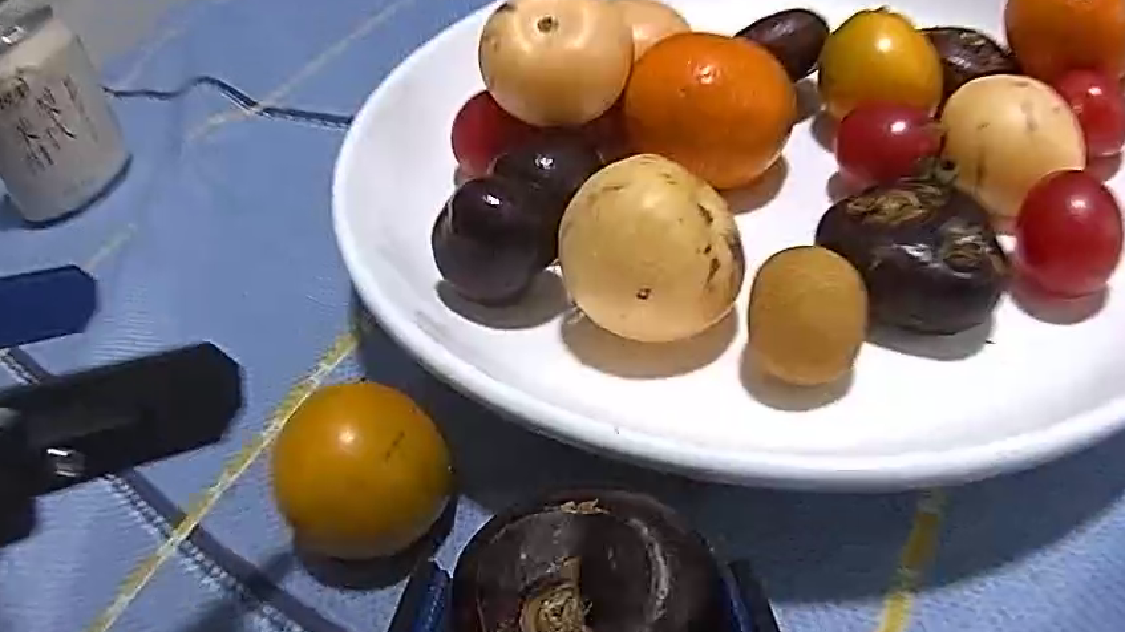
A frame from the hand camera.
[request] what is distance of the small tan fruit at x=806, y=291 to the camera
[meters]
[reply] The camera is 0.161 meters from the small tan fruit at x=806, y=291.
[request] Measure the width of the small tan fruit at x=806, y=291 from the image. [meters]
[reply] I'd put it at 0.025 meters.
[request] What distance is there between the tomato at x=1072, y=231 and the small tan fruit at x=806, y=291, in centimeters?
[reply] ~7.0 centimeters
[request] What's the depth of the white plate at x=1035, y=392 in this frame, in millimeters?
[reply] The camera is 158 millimeters from the white plate at x=1035, y=392.
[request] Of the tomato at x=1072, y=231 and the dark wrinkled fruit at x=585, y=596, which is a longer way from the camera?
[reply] My answer is the tomato.
